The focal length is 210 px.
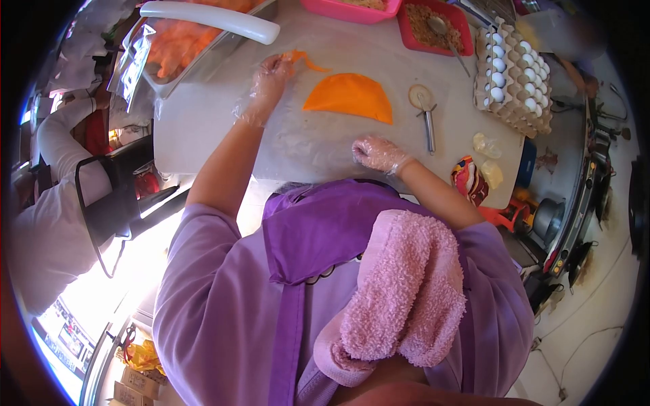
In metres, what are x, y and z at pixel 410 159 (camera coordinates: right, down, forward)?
(0.157, -0.095, 0.372)

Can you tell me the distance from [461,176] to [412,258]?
1.725ft

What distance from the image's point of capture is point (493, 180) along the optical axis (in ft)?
1.607

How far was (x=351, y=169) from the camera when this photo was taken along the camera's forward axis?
19.34 inches

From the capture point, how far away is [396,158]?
1.274 ft

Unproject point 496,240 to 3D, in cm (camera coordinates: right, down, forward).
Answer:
(26.7, 5.2, 24.9)

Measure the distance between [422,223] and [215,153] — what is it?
0.321 m

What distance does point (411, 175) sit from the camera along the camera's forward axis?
1.224ft

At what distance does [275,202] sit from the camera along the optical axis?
19.07 inches

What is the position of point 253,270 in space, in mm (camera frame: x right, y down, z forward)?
(-72, 60, 184)

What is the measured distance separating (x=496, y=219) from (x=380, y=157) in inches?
45.00

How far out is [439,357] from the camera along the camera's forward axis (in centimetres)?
9.7

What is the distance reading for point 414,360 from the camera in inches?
4.08

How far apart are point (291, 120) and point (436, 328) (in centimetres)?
45.8

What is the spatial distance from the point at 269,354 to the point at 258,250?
119 mm

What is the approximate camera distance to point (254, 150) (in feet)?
1.115

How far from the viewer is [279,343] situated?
132mm
